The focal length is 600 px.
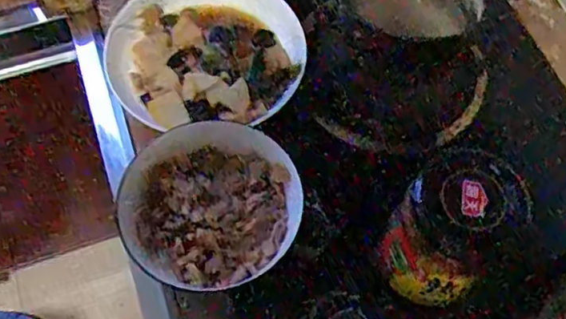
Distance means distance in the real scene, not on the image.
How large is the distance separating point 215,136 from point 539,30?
1.433 feet

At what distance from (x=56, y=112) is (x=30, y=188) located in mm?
130

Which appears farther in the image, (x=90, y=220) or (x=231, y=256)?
(x=90, y=220)

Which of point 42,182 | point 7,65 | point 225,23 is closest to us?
point 225,23

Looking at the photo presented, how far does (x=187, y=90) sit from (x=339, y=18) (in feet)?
0.562

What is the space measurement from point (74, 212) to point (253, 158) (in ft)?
1.670

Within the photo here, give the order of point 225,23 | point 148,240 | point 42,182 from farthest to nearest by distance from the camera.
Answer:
point 42,182, point 225,23, point 148,240

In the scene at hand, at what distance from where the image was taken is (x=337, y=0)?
63.4 cm

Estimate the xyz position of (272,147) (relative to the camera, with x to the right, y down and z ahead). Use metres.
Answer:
(-0.009, -0.010, 0.543)

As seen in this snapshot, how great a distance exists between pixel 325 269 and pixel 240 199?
98mm

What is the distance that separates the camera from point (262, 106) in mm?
602

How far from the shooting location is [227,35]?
667mm

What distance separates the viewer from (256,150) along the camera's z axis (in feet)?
1.783

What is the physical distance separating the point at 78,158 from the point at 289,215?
0.506 m

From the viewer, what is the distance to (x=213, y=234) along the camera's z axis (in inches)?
20.46

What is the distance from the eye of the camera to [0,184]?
86.6 cm

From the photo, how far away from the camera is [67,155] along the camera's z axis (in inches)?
35.76

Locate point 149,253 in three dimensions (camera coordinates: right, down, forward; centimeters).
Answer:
(-11.1, 7.8, 51.0)

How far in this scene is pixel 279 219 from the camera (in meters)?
0.530

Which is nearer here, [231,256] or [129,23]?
[231,256]

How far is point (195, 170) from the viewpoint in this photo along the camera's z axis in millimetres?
539

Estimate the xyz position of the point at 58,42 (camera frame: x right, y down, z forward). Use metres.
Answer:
(-0.271, -0.142, 0.738)

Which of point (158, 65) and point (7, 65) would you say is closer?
point (158, 65)
